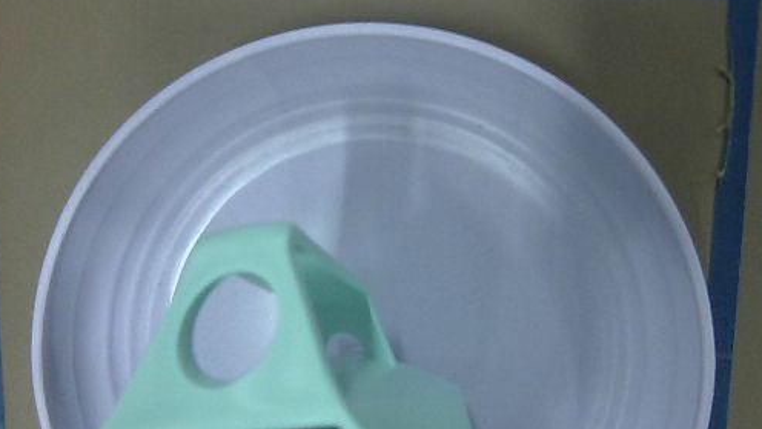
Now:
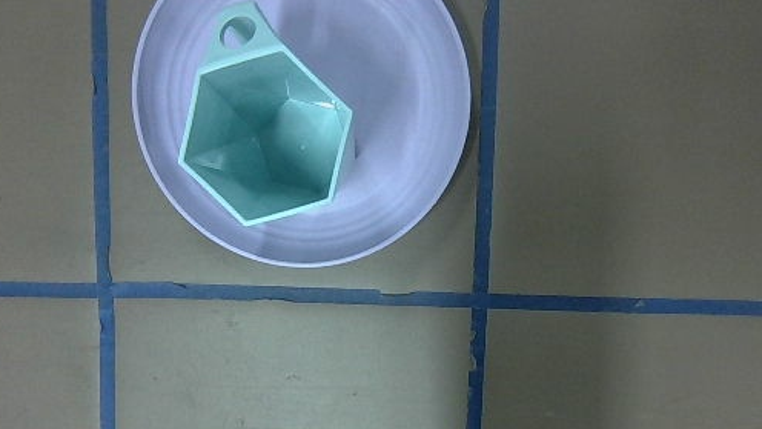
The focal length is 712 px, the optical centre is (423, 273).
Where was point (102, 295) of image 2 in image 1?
out of view
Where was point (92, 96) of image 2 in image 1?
out of view
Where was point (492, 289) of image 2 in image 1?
out of view
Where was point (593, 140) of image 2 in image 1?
out of view
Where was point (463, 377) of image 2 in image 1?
out of view
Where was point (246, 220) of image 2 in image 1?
out of view
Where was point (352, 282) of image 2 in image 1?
out of view
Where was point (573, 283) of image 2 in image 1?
out of view
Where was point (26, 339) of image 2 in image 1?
out of view
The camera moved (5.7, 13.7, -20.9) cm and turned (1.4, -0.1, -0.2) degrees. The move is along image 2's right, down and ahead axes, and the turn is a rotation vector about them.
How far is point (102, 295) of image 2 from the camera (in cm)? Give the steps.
In image 1: out of view, so can't triangulate
Depth ≈ 45.9 cm
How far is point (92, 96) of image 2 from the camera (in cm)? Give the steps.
In image 1: out of view, so can't triangulate
Depth ≈ 44.5 cm
